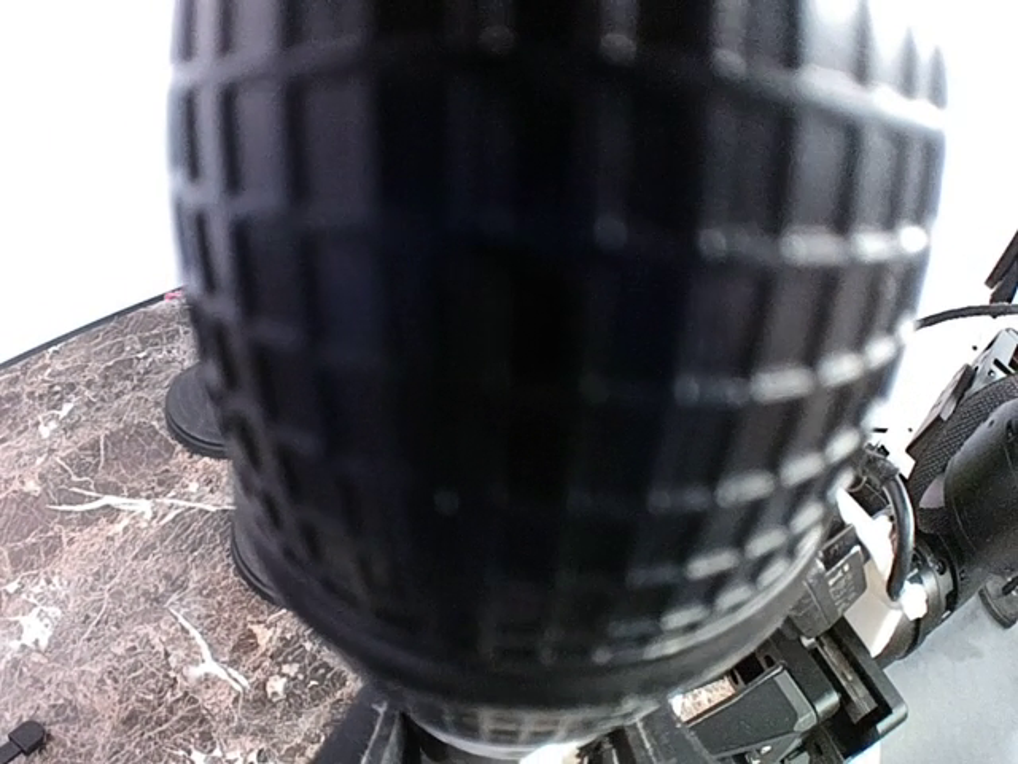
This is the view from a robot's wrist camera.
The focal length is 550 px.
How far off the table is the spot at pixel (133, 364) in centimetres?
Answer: 0.0 centimeters.
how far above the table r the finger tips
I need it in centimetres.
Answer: 23.6 centimeters.
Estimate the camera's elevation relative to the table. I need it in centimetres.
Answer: 32.9 centimeters.
